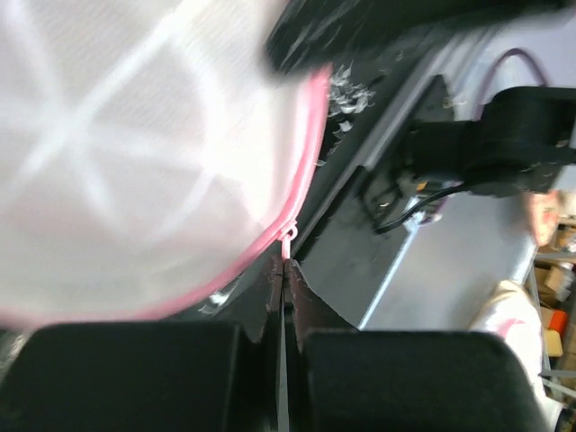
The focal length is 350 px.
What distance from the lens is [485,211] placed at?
21.99 inches

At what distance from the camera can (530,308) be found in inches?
22.83

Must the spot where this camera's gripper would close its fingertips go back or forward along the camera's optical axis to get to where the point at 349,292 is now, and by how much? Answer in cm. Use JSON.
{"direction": "forward", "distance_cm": 20.6}

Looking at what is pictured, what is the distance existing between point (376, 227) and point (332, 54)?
27.1 cm

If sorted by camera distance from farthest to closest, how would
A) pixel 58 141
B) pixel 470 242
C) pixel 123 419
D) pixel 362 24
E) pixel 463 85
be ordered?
pixel 470 242 → pixel 463 85 → pixel 58 141 → pixel 362 24 → pixel 123 419

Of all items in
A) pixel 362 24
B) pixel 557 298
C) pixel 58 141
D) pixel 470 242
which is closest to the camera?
pixel 362 24

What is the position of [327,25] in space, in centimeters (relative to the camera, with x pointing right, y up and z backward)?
(1.2, 6.2, -11.1)

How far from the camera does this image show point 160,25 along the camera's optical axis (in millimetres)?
124

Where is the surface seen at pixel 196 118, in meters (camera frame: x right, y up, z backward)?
(-0.035, 0.038, -0.133)

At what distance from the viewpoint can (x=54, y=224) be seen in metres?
0.132

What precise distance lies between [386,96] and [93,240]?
0.317 meters

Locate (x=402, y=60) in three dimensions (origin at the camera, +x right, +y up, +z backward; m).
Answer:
(0.121, 0.169, -0.371)

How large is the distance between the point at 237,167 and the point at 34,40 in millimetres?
83

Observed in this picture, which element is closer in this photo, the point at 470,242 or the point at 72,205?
the point at 72,205

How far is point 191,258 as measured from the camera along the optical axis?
0.143 meters

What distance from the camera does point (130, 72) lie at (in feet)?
0.418

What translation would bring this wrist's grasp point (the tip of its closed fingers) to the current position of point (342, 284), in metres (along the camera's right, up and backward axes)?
(0.054, -0.045, -0.197)

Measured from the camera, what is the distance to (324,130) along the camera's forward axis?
0.307 m

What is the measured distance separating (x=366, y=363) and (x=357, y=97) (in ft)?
1.080

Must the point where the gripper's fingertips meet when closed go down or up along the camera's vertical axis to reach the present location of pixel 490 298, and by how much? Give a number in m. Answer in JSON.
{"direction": "down", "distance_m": 0.108}

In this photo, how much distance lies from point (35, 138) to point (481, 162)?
12.17 inches

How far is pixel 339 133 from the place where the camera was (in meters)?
0.320

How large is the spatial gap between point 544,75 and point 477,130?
16.69 inches

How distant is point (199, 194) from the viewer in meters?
0.138

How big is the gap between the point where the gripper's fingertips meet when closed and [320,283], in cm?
18.5

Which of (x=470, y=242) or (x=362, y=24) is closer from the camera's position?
(x=362, y=24)

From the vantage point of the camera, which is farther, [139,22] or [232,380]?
[139,22]
